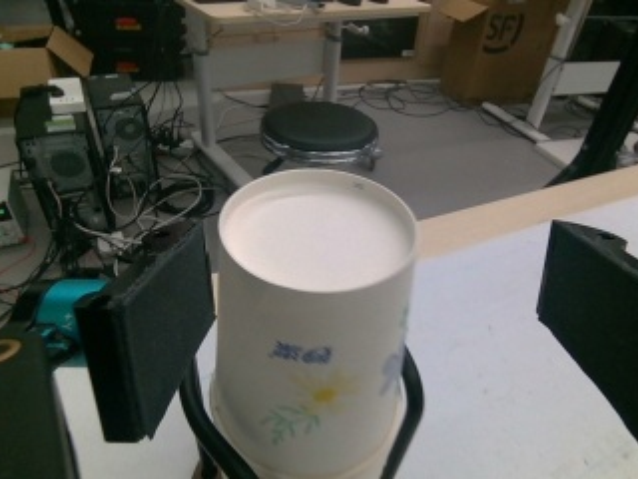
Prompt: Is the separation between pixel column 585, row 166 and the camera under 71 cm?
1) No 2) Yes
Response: 1) No

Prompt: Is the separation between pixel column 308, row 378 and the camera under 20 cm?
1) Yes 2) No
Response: 1) Yes

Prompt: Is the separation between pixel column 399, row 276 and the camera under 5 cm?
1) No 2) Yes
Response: 1) No

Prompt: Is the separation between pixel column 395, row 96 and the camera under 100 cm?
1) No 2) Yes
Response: 1) No

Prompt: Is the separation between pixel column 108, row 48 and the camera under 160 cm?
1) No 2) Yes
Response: 1) No

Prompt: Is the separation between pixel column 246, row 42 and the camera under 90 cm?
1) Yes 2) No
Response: 2) No

